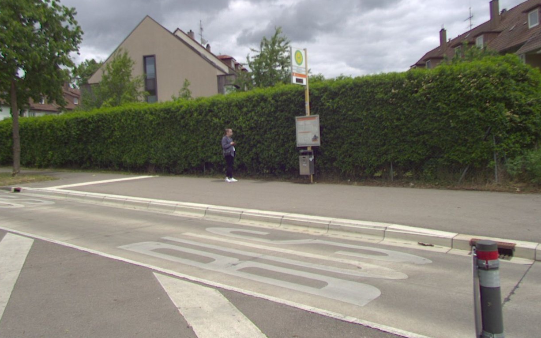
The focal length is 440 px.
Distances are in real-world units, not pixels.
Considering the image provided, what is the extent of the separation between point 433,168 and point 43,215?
375 inches

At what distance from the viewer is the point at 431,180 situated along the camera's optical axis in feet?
38.7

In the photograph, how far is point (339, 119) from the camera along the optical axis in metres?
12.8

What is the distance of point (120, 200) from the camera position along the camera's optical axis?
37.0 ft

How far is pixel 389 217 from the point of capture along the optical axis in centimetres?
776

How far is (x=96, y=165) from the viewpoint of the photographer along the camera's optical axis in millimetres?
21984

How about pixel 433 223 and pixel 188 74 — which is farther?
pixel 188 74

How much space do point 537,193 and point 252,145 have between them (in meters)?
8.23

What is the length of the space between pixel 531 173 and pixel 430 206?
350 centimetres

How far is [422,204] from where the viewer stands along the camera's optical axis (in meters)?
9.00

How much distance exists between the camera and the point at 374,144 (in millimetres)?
12269

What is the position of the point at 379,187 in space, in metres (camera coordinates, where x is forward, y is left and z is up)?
(12.15, -2.95, -0.47)

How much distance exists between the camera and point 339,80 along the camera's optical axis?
1348 cm

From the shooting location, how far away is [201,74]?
3716 centimetres

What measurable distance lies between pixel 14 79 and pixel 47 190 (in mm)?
6687

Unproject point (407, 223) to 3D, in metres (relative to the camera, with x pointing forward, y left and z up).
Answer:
(7.32, -2.21, -0.84)

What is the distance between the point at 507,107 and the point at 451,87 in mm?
1298

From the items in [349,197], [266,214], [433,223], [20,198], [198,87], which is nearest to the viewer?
[433,223]

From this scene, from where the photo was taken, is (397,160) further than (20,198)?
No

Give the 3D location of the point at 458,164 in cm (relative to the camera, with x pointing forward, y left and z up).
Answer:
(1117, -465, 12)

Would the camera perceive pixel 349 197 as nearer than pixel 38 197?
Yes

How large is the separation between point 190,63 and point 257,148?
24759mm

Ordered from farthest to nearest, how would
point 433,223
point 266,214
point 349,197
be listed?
1. point 349,197
2. point 266,214
3. point 433,223
